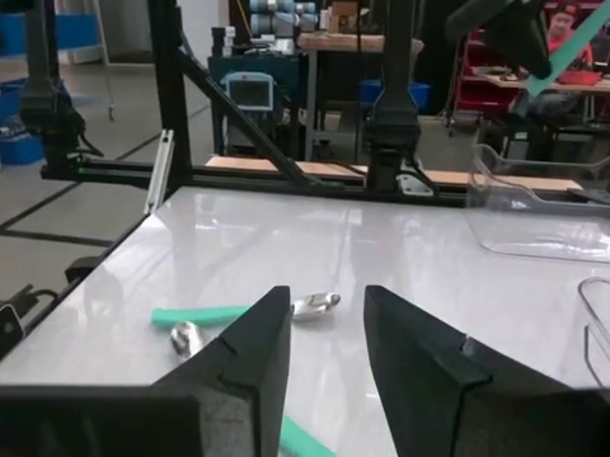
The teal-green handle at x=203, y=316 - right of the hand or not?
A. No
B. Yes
A
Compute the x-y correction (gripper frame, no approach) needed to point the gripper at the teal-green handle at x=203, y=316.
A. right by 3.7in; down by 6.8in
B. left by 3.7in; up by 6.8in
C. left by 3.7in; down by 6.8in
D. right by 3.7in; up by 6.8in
C
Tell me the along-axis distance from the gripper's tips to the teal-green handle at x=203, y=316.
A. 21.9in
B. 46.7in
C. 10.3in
C
